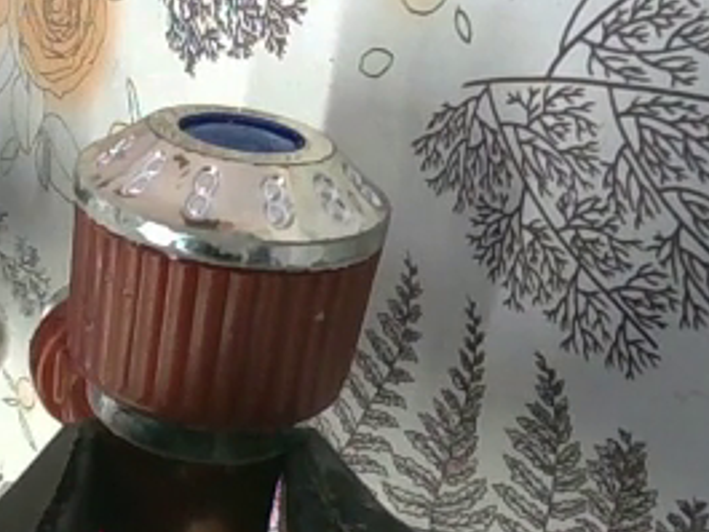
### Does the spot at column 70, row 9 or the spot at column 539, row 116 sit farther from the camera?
the spot at column 70, row 9

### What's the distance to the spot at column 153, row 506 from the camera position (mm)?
around 122 mm

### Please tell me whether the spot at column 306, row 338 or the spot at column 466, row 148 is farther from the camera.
the spot at column 466, row 148

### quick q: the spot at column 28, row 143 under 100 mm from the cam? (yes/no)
no

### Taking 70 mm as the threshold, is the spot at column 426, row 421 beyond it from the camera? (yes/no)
yes

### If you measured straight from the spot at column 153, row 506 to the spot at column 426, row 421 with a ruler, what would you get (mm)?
around 49 mm

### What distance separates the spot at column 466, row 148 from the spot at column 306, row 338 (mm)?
around 46 mm

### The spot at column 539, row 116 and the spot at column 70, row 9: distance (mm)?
around 115 mm

